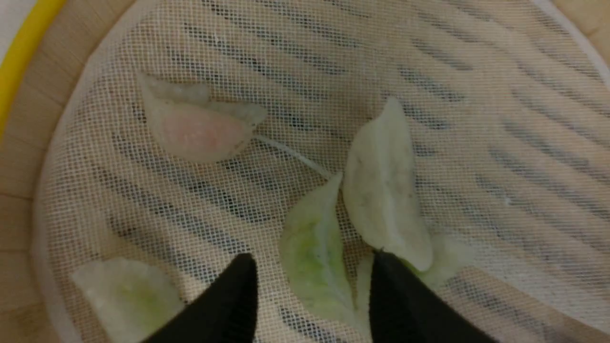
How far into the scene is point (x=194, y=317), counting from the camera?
3 inches.

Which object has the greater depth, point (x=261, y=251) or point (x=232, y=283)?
Point (x=261, y=251).

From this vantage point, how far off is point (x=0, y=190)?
5 inches.

